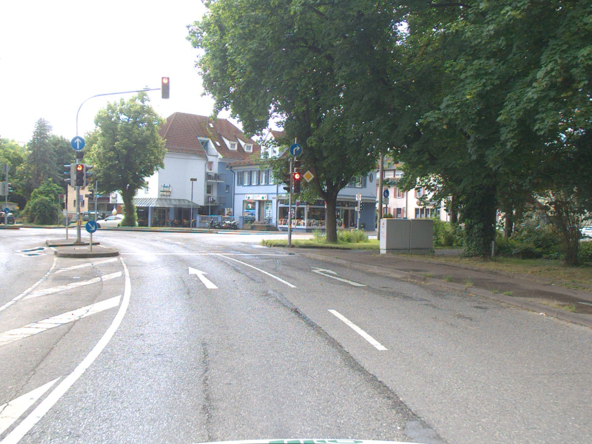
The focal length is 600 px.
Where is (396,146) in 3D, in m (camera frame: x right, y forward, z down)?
(3.29, 19.70, -2.36)

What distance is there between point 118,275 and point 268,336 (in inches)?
315

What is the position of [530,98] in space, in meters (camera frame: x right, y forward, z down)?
(4.19, 10.72, -2.09)

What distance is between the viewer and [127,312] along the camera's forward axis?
9.29 meters

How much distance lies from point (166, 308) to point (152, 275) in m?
5.25

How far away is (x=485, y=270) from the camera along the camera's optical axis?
15591mm

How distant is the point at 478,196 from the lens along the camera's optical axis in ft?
65.0

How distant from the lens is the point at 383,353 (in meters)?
6.76

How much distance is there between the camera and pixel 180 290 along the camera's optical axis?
1190 centimetres

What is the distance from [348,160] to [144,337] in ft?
80.5

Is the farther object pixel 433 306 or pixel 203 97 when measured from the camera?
pixel 203 97

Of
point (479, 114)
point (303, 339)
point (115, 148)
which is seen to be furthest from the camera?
point (115, 148)

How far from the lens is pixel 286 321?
28.7 ft

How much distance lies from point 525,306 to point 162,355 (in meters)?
6.30

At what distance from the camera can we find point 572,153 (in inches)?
538

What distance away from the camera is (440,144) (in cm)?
2187

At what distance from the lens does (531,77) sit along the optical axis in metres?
12.1

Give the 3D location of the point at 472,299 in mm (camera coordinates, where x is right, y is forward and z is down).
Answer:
(3221, 10993, 1350)

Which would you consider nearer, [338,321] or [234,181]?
[338,321]

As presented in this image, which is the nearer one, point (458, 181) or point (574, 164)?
point (574, 164)

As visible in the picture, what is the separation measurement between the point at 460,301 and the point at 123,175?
1793 inches

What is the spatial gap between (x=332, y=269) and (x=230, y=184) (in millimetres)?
63442

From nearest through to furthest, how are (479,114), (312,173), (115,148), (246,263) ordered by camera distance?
(479,114), (246,263), (312,173), (115,148)
